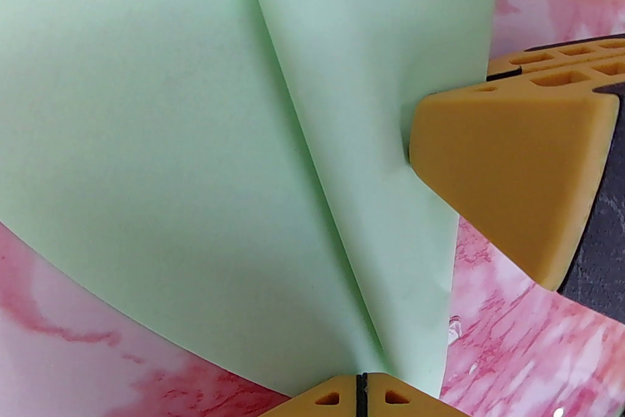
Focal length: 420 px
### What three-part shift, in the hand's frame, reaches the paper plane seen at (161, 84)?
left: 2.7cm / up: 7.0cm / forward: 0.2cm

